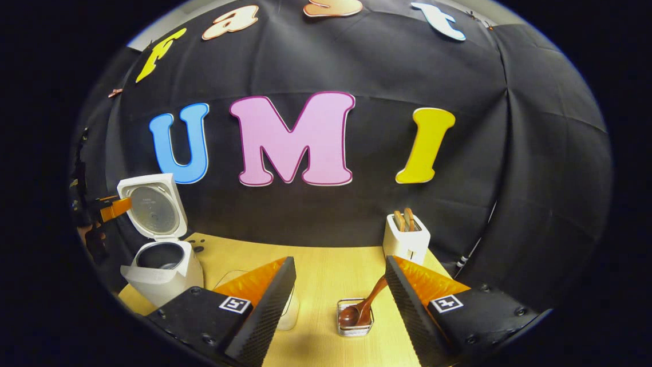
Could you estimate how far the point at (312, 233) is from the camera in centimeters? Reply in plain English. About 69.3 centimeters.
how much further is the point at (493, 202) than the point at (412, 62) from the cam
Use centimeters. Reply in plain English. It's 9.8 centimeters farther away.
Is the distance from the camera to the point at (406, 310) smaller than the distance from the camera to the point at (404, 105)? yes
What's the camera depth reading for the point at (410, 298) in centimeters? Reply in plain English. 7.6 centimeters or so.
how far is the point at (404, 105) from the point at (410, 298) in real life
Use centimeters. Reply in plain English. 56.4 centimeters or so.
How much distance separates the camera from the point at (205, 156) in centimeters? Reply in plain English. The camera is 50.7 centimeters from the point at (205, 156).
